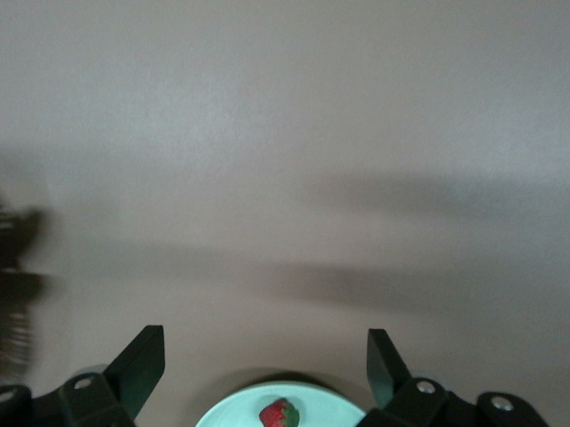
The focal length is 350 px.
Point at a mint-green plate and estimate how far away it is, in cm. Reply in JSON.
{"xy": [321, 406], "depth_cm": 31.6}
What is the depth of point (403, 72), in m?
0.267
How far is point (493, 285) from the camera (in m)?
0.291
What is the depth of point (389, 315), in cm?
30.3
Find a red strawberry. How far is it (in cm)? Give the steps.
Location: (280, 414)
Opposite edges: (260, 412), (298, 412)
Size in the image = 298 − 260 = 38 px
Actual size ≈ 3.5 cm
Depth = focal length × actual size ÷ size in the image = 350 × 3.5 ÷ 38 = 32.2 cm
